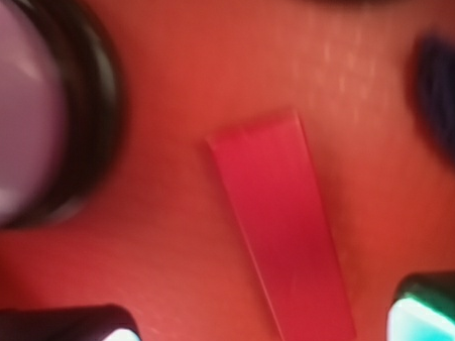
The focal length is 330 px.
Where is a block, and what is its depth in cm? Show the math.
Pixel: (283, 231)
Edges: (247, 248), (327, 222)
Size in pixels = sqrt((327 - 247)^2 + (248 - 222)^2) = 84 px
Actual size ≈ 3.1 cm
Distance from the camera = focal length * actual size / size in pixels = 330 * 3.1 / 84 = 12.2 cm
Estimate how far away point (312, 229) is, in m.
0.12
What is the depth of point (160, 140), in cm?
11.7
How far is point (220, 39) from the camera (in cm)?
10.9
